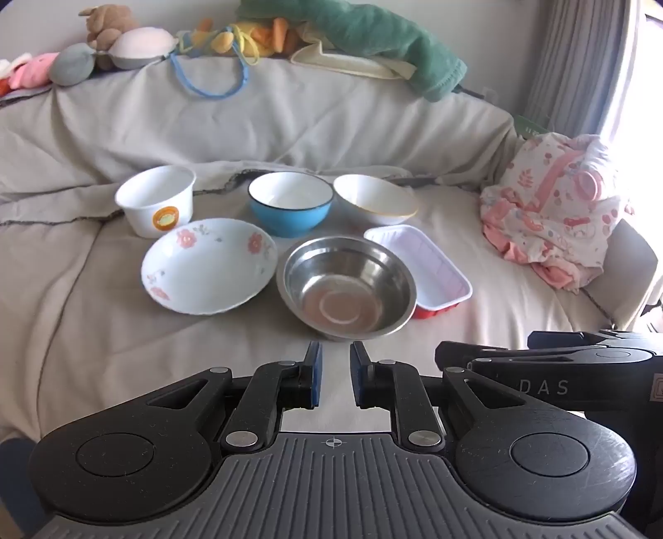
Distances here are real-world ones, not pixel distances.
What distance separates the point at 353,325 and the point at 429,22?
3.357ft

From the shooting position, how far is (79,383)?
0.851 ft

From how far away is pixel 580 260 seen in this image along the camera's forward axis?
1.753 feet

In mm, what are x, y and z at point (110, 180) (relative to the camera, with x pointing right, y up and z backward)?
(-512, 213, -556)

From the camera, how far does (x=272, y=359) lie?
34.0 centimetres

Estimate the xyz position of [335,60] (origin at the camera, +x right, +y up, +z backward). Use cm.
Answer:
(0.6, 46.5, -56.6)

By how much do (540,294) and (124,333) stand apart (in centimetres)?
70.1

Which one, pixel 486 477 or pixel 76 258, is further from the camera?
pixel 76 258

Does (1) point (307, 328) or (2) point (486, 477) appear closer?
(2) point (486, 477)

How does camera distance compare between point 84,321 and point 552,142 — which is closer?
point 84,321

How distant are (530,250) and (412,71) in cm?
48.5

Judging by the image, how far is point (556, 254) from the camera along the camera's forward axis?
0.554m

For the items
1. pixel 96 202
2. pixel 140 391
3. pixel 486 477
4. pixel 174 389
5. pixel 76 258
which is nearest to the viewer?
pixel 486 477

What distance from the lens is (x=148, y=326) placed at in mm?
337

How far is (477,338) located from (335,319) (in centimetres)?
21.1

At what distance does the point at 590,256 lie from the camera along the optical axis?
1.712 feet

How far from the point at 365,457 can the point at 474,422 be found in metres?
0.028

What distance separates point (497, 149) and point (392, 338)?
2.461 ft

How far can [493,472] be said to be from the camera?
4.5cm

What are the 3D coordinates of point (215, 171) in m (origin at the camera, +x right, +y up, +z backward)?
(-0.259, 0.224, -0.630)

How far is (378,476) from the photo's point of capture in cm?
4.8

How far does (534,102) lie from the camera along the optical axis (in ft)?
2.920

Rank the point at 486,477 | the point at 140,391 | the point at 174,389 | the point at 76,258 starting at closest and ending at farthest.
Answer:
1. the point at 486,477
2. the point at 174,389
3. the point at 140,391
4. the point at 76,258
